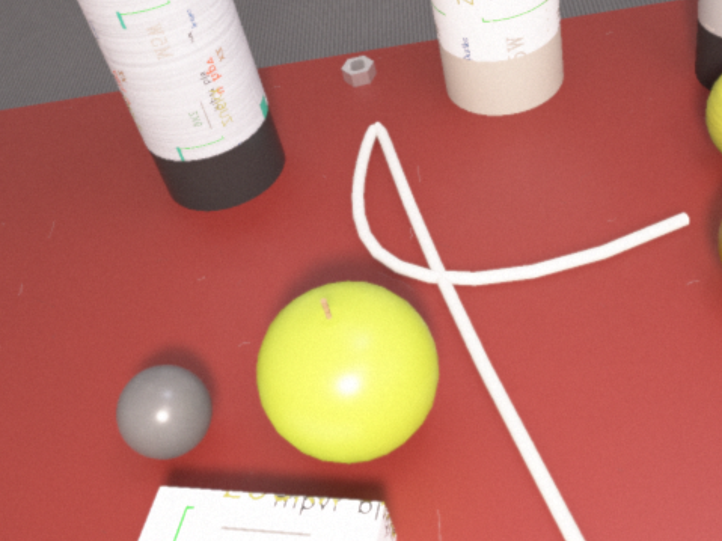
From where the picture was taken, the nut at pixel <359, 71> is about 61.6 cm away.
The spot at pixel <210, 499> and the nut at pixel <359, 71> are 32.6 cm apart.
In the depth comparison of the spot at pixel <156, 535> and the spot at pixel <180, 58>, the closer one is the spot at pixel <156, 535>.
